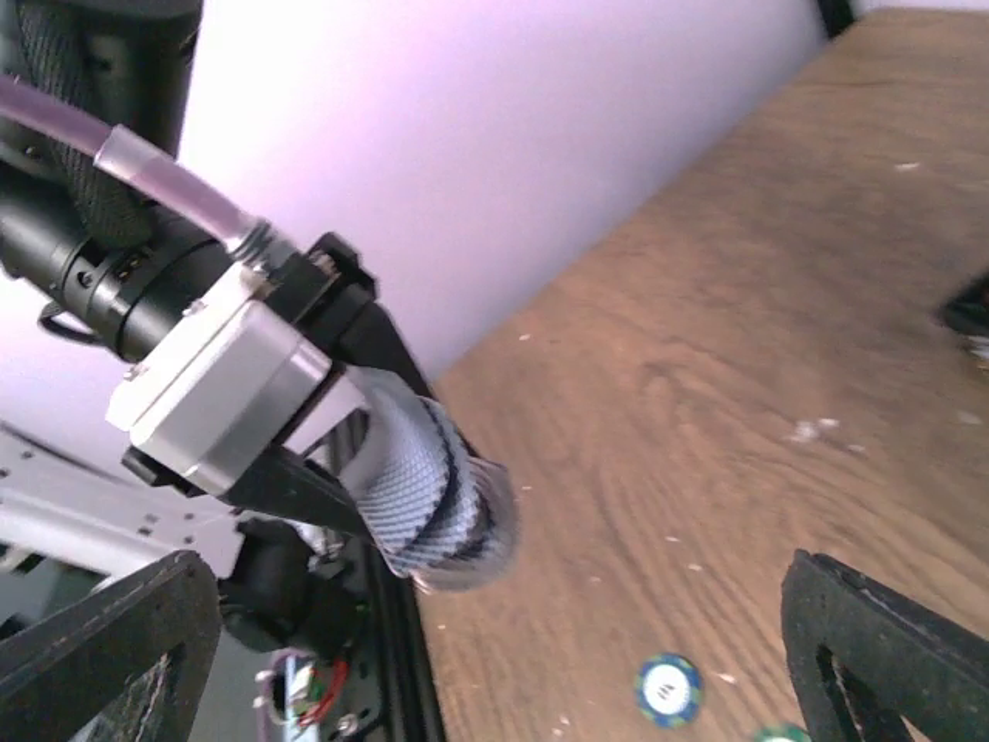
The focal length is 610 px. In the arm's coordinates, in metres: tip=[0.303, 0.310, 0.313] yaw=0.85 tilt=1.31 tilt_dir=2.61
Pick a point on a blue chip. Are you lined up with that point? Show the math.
Blue chip: at (668, 684)
Going straight down, the gripper lands: below the image
Offset right in the image: about -0.083 m
Offset up in the image: about 0.085 m
Image right, in the arm's axes = (cos(yaw), sin(yaw)) = (cos(0.85), sin(0.85)) = (0.660, 0.751)
Image up, in the arm's axes = (-sin(yaw), cos(yaw)) = (-0.751, 0.660)
Move = offset right * image right + offset up * image up = -0.083 * (0.660, 0.751) + 0.085 * (-0.751, 0.660) = (-0.119, -0.006) m
New position = tip + move = (0.303, 0.310) + (-0.119, -0.006) = (0.184, 0.304) m
Distance to move = sqrt((-0.119)^2 + (-0.006)^2) = 0.119 m
Lined up (within 0.02 m)? 0.119 >= 0.02, so no
